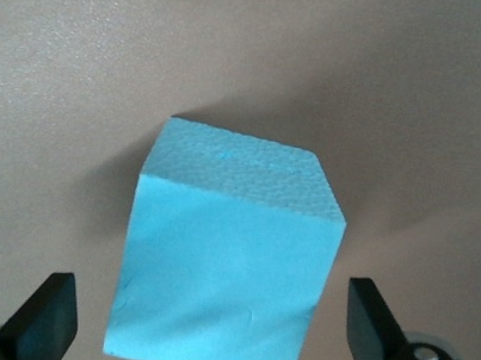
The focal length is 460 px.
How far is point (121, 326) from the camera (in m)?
0.135
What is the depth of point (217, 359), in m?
0.139
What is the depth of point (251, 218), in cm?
12.7
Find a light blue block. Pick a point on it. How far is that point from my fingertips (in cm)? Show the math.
Where the fingertips would meet: at (212, 301), depth ~ 16.4 cm
Light blue block: at (235, 228), depth ~ 12.8 cm
Ahead = object depth - fingertip depth = 12.8 - 16.4 = -3.6 cm
Right of the fingertips ~ 0.9 cm
Down from the fingertips ~ -3.4 cm
Straight-line distance = sqrt(ahead**2 + right**2 + down**2) = sqrt((-3.6)**2 + 0.9**2 + (-3.4)**2) = 5.0 cm
